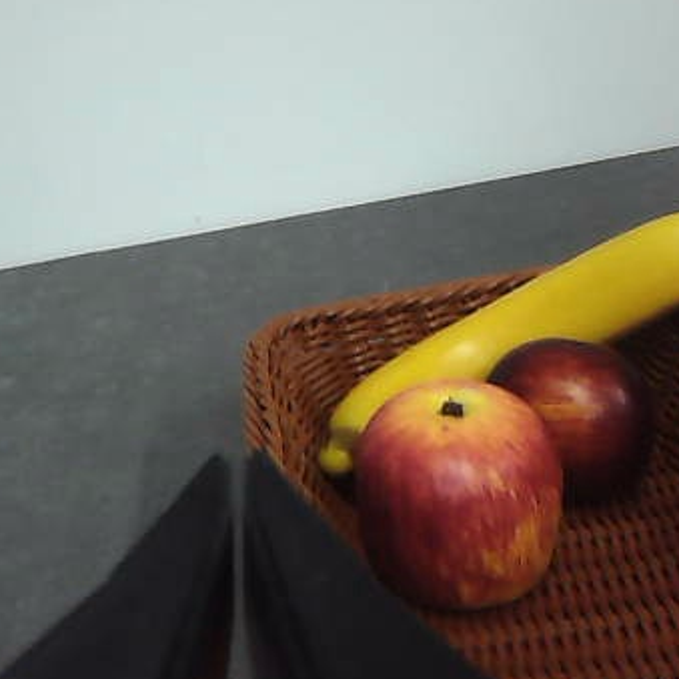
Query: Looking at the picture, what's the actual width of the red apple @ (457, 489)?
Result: Looks like 6.6 centimetres.
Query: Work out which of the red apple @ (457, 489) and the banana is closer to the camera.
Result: The red apple sits closer.
